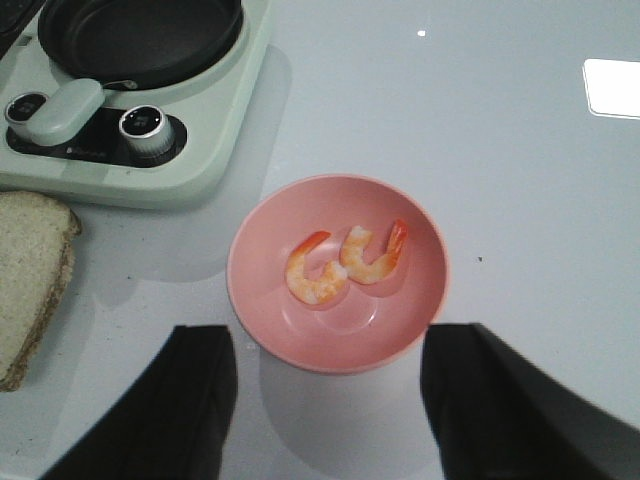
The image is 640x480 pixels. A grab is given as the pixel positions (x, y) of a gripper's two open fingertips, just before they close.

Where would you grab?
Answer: [[132, 171], [164, 107]]

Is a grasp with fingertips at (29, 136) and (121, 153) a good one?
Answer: Yes

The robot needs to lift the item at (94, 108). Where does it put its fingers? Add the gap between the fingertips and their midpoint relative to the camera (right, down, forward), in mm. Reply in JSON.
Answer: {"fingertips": [[62, 177], [116, 96]], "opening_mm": 78, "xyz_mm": [-157, -65, 345]}

